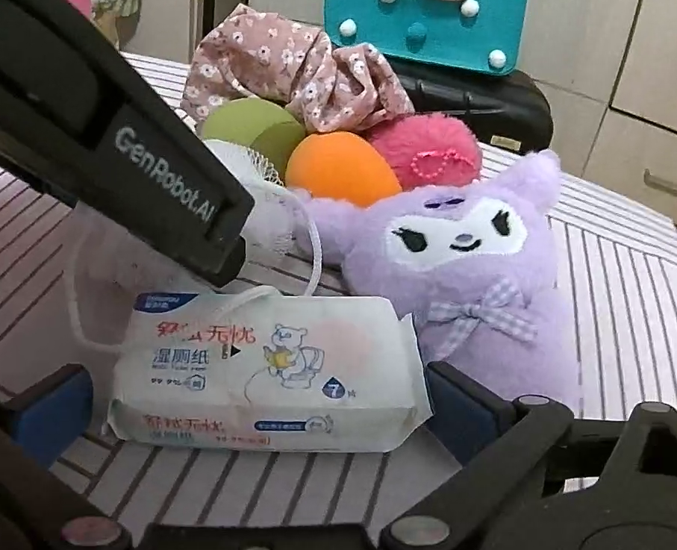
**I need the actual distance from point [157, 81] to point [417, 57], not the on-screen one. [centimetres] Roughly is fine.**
55 centimetres.

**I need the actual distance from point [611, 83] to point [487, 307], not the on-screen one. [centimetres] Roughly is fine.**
91 centimetres.

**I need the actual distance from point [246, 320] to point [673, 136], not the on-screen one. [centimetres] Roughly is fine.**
104 centimetres.

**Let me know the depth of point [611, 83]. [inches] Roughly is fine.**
34 inches.

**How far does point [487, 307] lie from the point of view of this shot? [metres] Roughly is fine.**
0.16 metres.

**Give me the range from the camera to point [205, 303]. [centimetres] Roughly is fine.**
15 centimetres.

